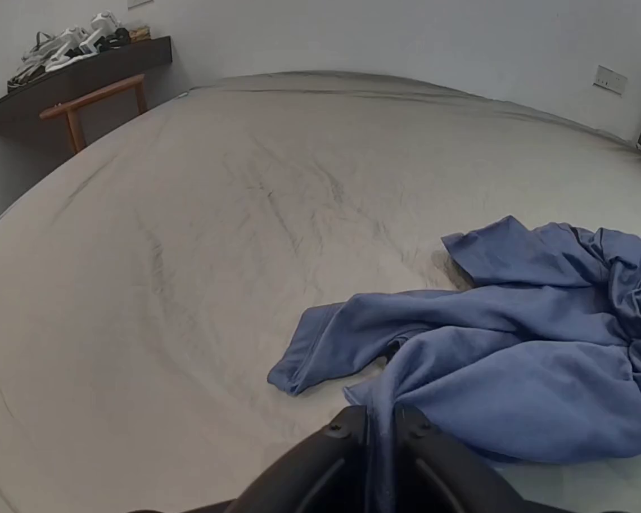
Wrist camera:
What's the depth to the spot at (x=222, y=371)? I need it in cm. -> 24.0cm
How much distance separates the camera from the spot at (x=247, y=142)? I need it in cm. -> 61.2cm
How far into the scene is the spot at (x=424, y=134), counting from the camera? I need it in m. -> 0.661m
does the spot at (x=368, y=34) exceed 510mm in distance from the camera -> yes
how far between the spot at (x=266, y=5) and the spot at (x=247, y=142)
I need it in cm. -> 93.7cm
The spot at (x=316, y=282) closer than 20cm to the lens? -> no
